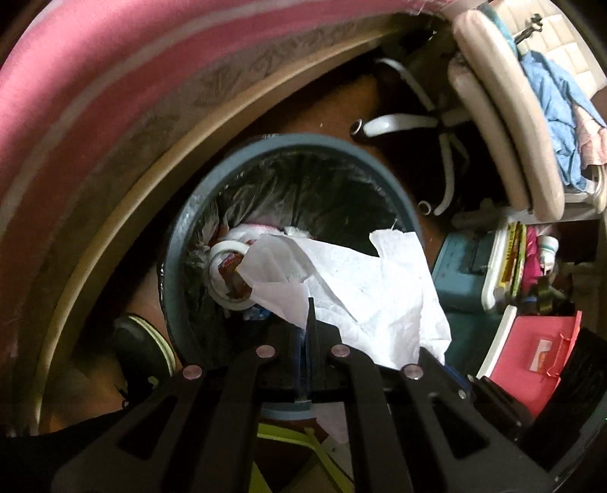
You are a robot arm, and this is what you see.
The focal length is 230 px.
**Question:** Length of the straight line joining the round blue-grey trash bin at <178, 243> and the teal box at <463, 273>, in inches? Digits only.
**Answer:** 28.9

**Question:** Estimate how far from the lens the teal box at <463, 273> is. Report lengths in inches. Digits only.
**Answer:** 23.1

**Question:** Compare the tape roll at <213, 264> with the round blue-grey trash bin at <178, 243>: which one is closer to the camera?
**Answer:** round blue-grey trash bin

**Question:** Checking: how far is the crumpled white tissue at <300, 266> from my camera right now, in inches? Digits only.
**Answer:** 5.2

**Question:** i need the depth for the surface at <291, 163>
Report lengths in inches. Digits only.
**Answer:** 8.1

**Question:** Give the depth of the surface at <262, 72> relative to the camera. Report lengths in inches. Digits only.
**Answer:** 7.8

